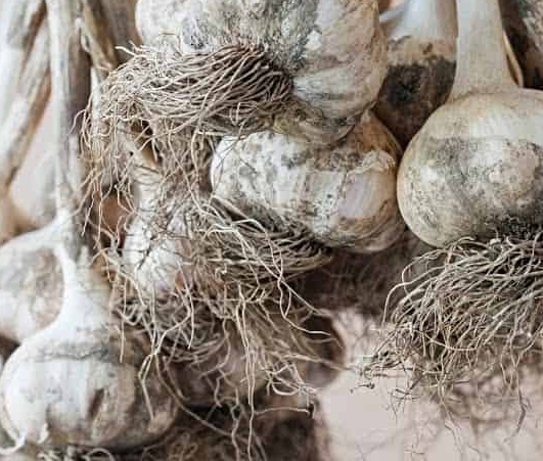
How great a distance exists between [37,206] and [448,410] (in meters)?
0.23

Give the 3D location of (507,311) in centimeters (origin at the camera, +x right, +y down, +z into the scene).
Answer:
(8, 3, 45)

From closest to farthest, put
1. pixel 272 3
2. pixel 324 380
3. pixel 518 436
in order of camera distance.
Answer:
pixel 272 3 < pixel 324 380 < pixel 518 436

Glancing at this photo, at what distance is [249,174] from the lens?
1.47 feet

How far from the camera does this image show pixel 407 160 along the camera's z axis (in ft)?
1.46

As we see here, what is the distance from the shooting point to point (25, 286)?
0.56 metres

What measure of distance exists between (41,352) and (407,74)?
0.18 metres

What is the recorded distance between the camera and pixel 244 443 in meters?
0.59

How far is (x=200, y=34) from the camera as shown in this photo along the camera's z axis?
0.41 m

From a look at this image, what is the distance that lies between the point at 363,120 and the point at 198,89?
0.07 metres

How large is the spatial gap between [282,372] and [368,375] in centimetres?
6

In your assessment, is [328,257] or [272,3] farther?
[328,257]

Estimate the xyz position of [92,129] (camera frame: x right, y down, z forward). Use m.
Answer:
(-0.07, -0.04, 0.49)

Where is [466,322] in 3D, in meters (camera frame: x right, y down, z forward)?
(0.07, 0.03, 0.46)

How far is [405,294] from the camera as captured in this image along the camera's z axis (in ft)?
1.68

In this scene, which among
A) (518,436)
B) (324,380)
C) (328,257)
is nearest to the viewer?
(328,257)

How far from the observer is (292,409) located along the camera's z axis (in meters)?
0.54

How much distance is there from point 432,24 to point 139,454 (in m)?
0.21

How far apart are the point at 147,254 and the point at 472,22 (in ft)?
0.49

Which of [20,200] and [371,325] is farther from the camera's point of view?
[20,200]

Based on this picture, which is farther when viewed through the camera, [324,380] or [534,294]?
[324,380]

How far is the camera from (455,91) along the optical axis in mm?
462

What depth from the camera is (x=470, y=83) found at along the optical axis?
461mm
